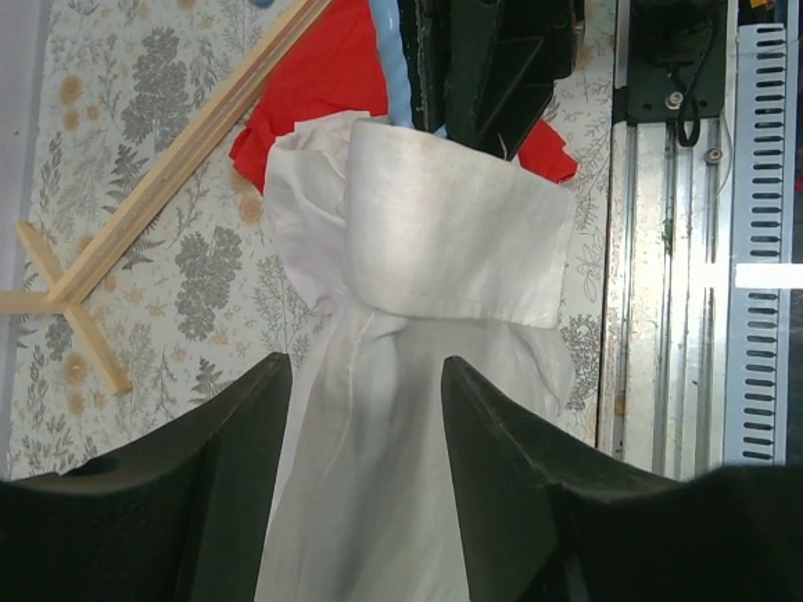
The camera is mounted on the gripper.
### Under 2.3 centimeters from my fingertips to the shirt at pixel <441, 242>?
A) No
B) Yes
A

